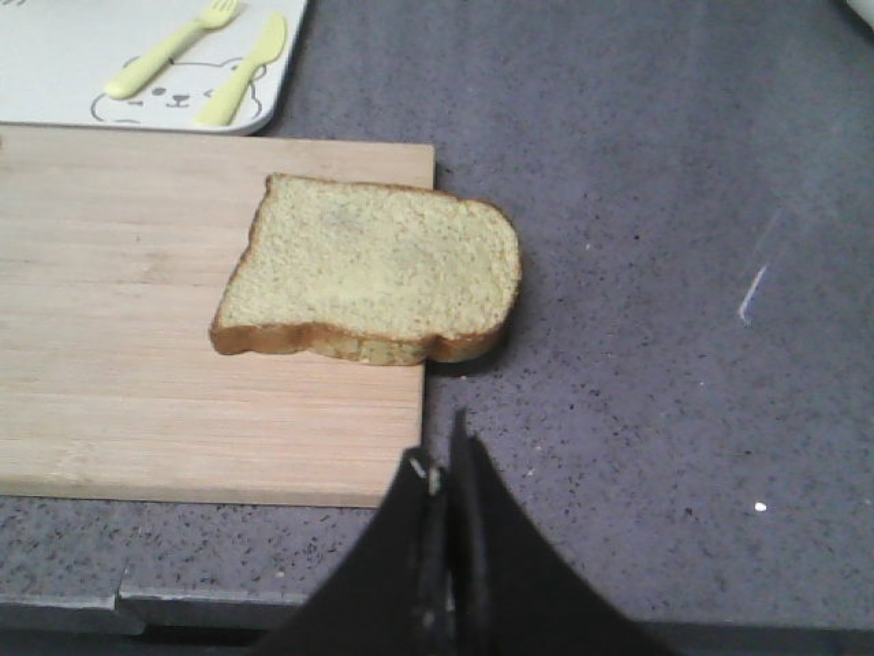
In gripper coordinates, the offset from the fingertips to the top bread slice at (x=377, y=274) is 1.3 inches to the left, 1.1 inches down and 8.8 inches forward.
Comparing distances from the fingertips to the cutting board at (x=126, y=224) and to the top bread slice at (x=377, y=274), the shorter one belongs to the top bread slice.
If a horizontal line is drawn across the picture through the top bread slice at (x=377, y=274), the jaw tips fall below it.
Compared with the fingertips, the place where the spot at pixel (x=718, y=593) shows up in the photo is lower.
